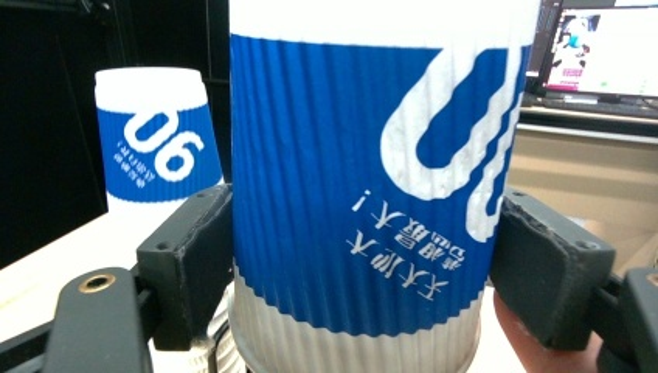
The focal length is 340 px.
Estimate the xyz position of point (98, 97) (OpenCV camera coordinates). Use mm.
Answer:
(-128, -49, 186)

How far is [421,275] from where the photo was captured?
6.2cm

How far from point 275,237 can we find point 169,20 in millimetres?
1422

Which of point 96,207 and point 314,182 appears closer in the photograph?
point 314,182

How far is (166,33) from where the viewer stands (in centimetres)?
123.8

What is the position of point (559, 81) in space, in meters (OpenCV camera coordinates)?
(1.066, -0.481, 1.542)

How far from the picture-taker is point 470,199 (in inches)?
2.38

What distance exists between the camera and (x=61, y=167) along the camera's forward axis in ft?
3.82

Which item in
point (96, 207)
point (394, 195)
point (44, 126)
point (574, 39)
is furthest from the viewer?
point (574, 39)

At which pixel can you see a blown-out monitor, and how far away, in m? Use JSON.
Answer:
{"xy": [598, 45], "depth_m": 1.454}

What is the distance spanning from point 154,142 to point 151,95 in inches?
0.99

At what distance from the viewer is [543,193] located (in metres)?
1.42

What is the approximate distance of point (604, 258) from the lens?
6.3cm

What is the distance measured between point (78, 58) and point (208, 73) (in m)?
0.42

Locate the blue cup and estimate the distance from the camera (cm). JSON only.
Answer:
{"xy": [371, 187], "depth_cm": 5.5}

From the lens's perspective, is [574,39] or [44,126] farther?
[574,39]

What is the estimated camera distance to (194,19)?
1.20 m

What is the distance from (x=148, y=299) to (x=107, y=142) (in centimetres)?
16.3

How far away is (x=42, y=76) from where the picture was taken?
1060mm
